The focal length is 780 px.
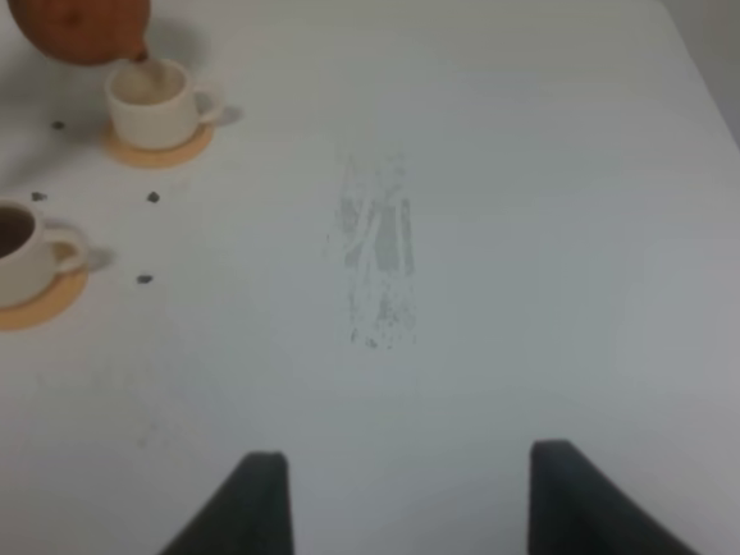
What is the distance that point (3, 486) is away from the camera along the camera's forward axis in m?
0.371

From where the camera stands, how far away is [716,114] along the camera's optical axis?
592mm

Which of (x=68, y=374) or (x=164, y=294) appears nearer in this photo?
(x=68, y=374)

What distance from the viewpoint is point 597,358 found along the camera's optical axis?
43.1 cm

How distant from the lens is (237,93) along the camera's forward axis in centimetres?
58.3

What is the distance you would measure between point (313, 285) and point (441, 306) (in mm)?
76

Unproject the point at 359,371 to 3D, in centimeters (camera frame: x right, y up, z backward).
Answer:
(-0.6, -5.1, -42.1)

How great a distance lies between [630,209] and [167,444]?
1.068ft

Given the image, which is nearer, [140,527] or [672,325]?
[140,527]

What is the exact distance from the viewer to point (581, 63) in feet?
2.049

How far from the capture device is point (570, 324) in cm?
44.7

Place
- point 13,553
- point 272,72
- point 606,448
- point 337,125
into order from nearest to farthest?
point 13,553, point 606,448, point 337,125, point 272,72

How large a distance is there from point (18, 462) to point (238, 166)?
23.5cm

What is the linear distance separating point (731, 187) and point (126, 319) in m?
0.402

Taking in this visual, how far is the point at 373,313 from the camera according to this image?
1.469 feet

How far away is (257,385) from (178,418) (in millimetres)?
43

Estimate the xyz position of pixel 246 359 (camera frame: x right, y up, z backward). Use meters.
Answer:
(-0.067, -0.045, -0.424)

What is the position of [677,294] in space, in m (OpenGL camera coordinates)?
(0.183, -0.010, -0.465)

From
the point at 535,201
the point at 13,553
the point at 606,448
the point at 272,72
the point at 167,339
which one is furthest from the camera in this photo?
the point at 272,72

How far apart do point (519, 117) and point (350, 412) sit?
0.282 meters

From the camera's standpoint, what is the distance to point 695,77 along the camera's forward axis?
621 mm

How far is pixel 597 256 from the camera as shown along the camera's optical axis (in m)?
0.484

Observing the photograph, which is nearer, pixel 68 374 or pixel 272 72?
pixel 68 374
